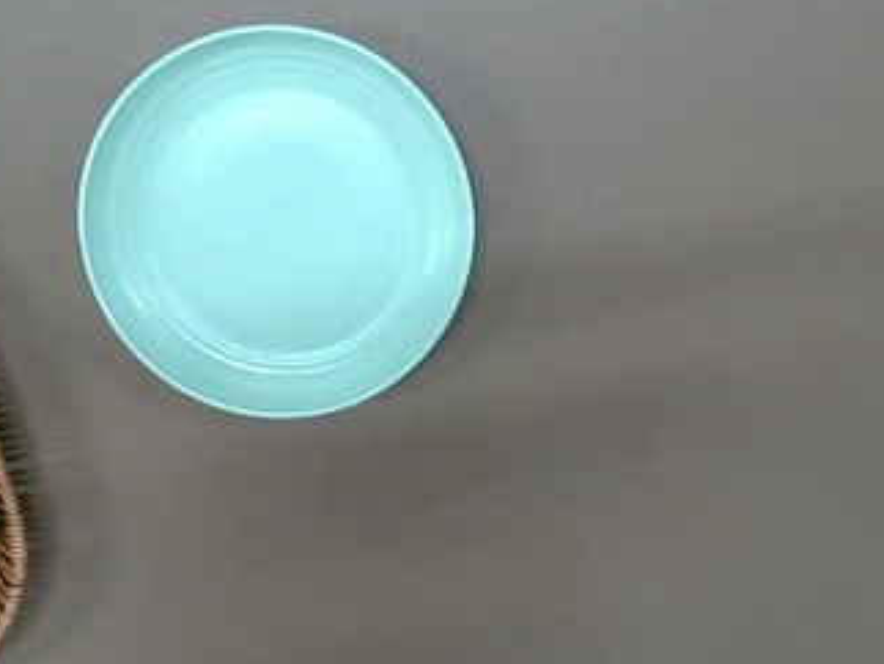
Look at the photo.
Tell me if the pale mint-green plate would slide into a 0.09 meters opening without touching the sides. No
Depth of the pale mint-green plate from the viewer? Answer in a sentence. The camera is 0.547 meters from the pale mint-green plate.
